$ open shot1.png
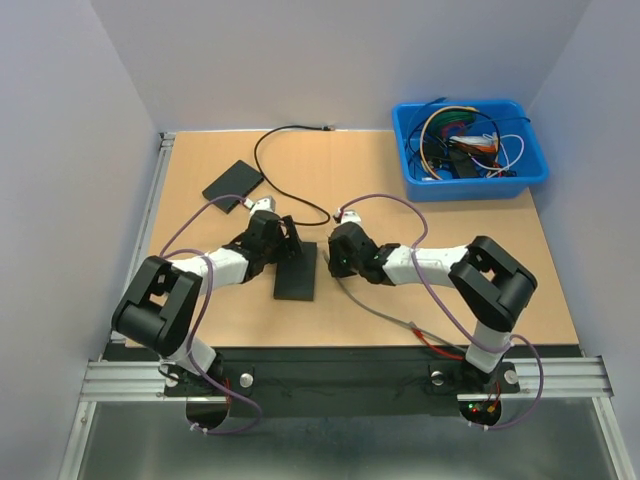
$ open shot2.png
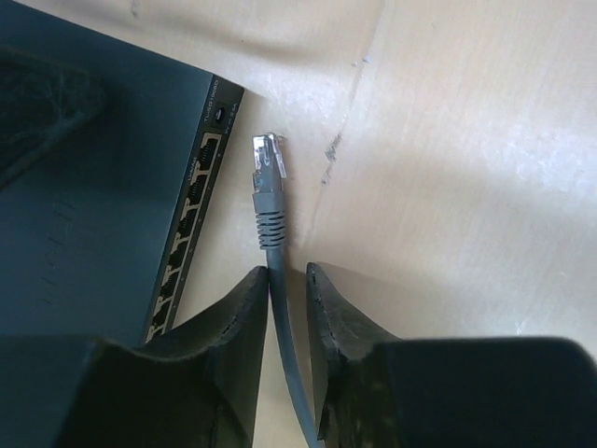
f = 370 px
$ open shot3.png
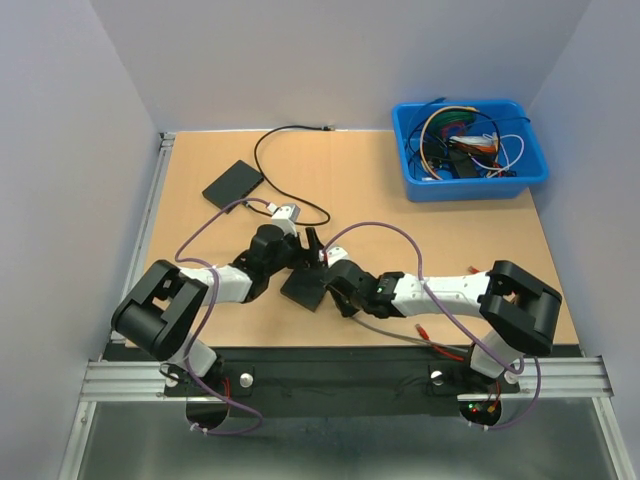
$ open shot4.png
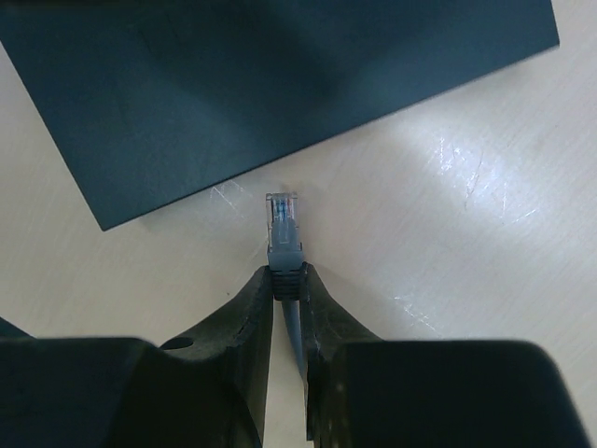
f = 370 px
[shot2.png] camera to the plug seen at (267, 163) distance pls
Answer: 14.4 cm, roughly.
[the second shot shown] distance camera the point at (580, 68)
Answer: I'd say 11.8 cm.
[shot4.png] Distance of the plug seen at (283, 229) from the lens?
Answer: Somewhere near 14.2 cm.
